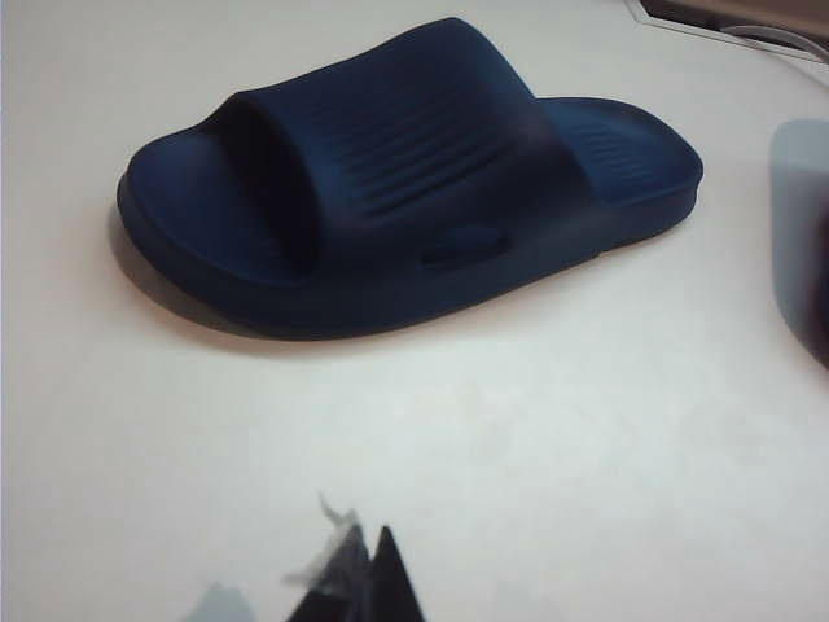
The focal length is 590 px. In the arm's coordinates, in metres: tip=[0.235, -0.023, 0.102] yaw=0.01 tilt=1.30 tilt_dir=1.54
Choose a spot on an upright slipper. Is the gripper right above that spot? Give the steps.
Upright slipper: pixel (403, 182)
Spot straight below the gripper: below the picture
Offset right in the picture: about 0.002 m
Offset up in the picture: about 0.135 m
Picture right, in the arm's axes = (cos(yaw), sin(yaw)) = (cos(0.01), sin(0.01)) = (1.000, 0.010)
Picture up, in the arm's axes = (-sin(yaw), cos(yaw)) = (-0.010, 1.000)
Move = offset right * picture right + offset up * picture up = 0.002 * (1.000, 0.010) + 0.135 * (-0.010, 1.000) = (0.001, 0.135) m
New position = tip + move = (0.235, -0.023) + (0.001, 0.135) = (0.236, 0.112) m
Length of the move = sqrt(0.001^2 + 0.135^2) = 0.135 m
Lined up (within 0.02 m)? 0.135 >= 0.02, so no
